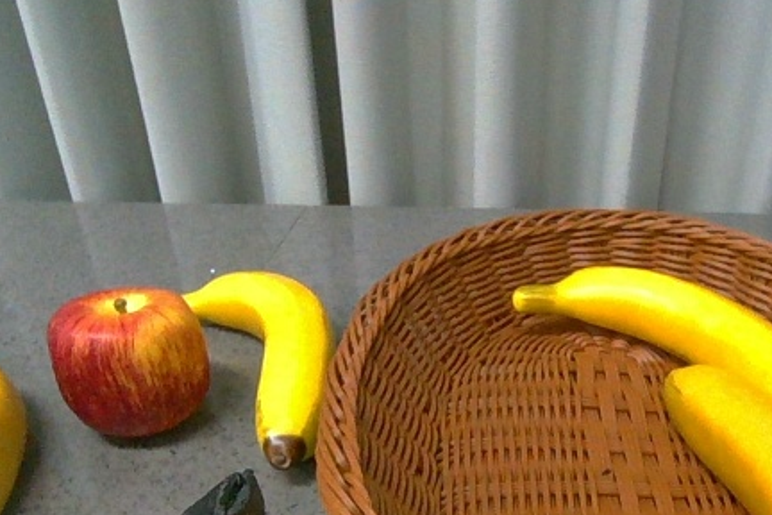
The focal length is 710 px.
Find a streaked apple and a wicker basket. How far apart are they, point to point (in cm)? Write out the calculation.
Streaked apple: at (125, 346), depth ≈ 32.6 cm
Wicker basket: at (519, 505), depth ≈ 30.2 cm
Gap in the image plane ≈ 19.1 cm
Depth gap = 32.6 − 30.2 = 2.4 cm
Total distance = √(gap in the image plane² + depth gap²) = √(19.1² + 2.4²) = 19.3 cm
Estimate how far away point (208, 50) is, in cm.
61.9
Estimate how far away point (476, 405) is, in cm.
36.0
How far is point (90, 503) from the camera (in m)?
0.318
